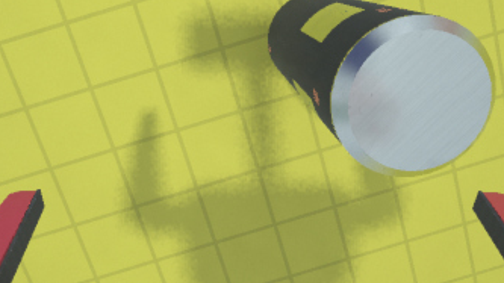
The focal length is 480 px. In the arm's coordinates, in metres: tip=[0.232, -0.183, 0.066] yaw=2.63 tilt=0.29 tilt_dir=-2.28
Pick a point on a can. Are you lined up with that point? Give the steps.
Can: pixel (386, 79)
Where the gripper would land: (219, 64)
Offset right in the image ≈ 0.042 m
Offset up in the image ≈ 0.023 m, after correcting for the viewing angle (in raw pixels, the point is below the landing spot)
Image right, in the arm's axes = (cos(yaw), sin(yaw)) = (cos(2.63), sin(2.63)) = (-0.872, 0.490)
Image up, in the arm's axes = (-sin(yaw), cos(yaw)) = (-0.490, -0.872)
Move = offset right × image right + offset up × image up = 0.042 × (-0.872, 0.490) + 0.023 × (-0.490, -0.872) = (-0.048, 0.001) m
Goal = tip + move = (0.232, -0.183) + (-0.048, 0.001) = (0.184, -0.182) m
Length of the move = √((-0.048)² + 0.001²) = 0.048 m
Lined up (within 0.02 m)? 0.048 ≥ 0.02, so no
